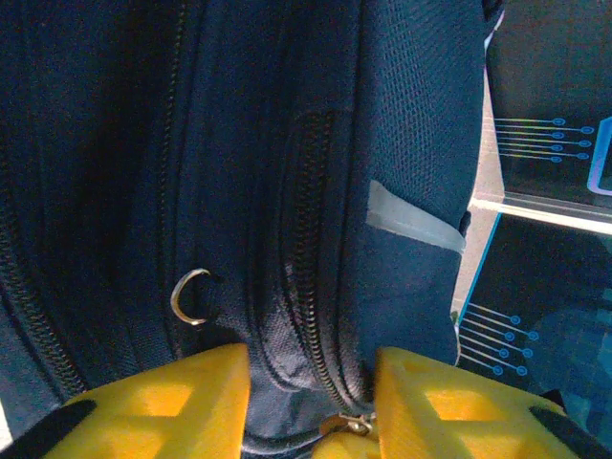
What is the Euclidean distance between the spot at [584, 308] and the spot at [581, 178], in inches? Just about 10.0 in.
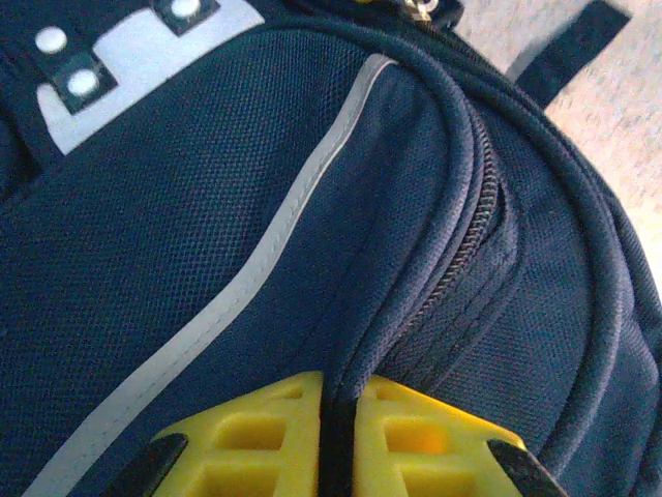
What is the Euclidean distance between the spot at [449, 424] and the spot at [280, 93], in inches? Just about 4.9 in.
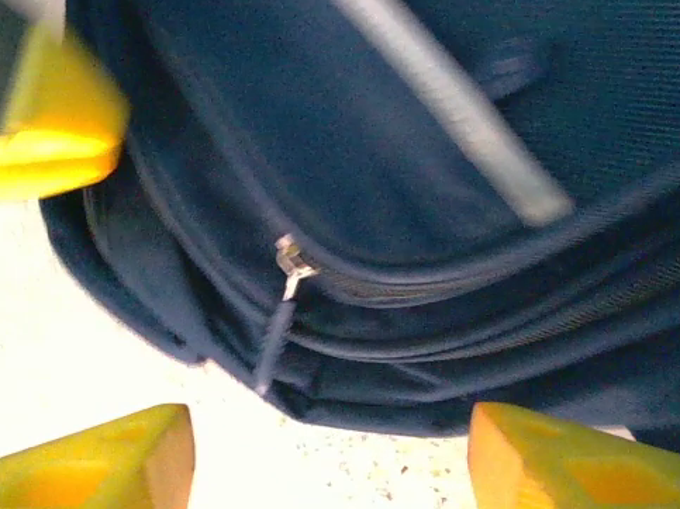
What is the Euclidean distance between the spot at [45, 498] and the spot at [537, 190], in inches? Just about 4.6 in.
